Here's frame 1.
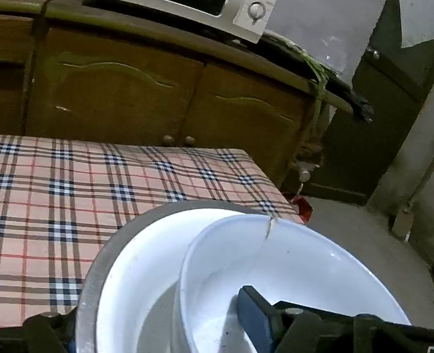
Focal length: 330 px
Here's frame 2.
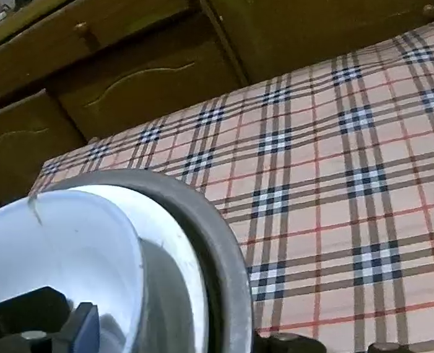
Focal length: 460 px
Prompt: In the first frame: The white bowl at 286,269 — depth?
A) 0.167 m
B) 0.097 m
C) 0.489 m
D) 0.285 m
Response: A

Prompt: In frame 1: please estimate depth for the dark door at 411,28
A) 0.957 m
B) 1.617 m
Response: B

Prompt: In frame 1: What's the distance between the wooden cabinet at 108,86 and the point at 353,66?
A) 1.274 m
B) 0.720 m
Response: A

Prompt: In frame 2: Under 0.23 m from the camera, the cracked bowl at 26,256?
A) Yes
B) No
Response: A

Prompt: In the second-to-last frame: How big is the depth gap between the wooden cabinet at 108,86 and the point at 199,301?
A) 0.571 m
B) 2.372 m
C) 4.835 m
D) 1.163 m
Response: A

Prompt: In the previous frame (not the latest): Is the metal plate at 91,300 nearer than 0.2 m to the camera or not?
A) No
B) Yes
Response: B

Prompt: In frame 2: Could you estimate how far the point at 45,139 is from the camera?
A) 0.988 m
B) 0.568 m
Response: A

